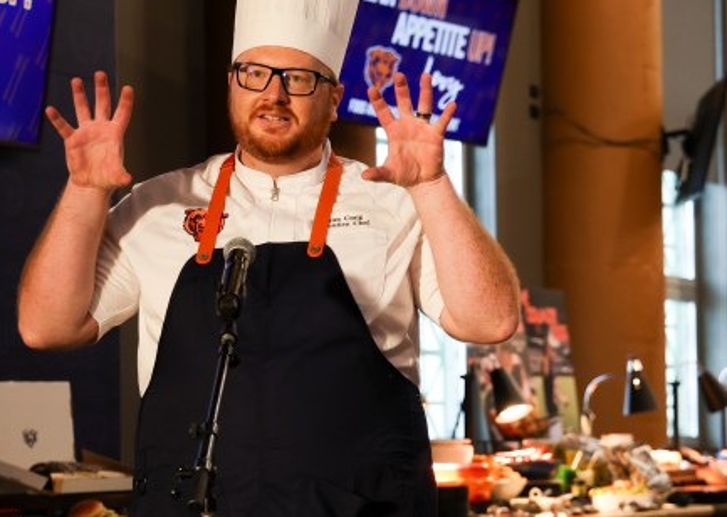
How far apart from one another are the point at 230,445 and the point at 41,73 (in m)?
2.52

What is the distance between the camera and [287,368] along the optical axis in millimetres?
2398

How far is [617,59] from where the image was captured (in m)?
8.62

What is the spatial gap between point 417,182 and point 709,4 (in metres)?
8.61

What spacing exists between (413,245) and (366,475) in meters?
0.33

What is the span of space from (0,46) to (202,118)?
1928 millimetres

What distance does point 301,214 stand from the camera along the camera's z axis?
8.29ft

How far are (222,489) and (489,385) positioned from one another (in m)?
4.31

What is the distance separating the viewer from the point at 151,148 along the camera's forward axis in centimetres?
627

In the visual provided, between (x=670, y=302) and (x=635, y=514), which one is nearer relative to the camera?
(x=635, y=514)

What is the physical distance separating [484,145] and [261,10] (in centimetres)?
478

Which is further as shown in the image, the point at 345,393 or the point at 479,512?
the point at 479,512

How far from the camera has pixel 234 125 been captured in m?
2.47

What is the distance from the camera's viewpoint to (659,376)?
28.7 ft

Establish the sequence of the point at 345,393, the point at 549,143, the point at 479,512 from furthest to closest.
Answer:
the point at 549,143
the point at 479,512
the point at 345,393

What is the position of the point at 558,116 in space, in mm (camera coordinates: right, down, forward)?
(924, -673, 8742)

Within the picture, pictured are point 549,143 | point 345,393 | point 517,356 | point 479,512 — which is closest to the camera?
point 345,393

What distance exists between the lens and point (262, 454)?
7.79 ft

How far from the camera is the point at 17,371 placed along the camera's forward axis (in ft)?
15.3

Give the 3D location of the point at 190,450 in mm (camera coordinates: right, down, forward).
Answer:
(-223, 248, 2382)

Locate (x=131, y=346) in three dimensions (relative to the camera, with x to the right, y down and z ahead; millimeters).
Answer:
(-742, 282, 5911)

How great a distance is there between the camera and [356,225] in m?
2.51
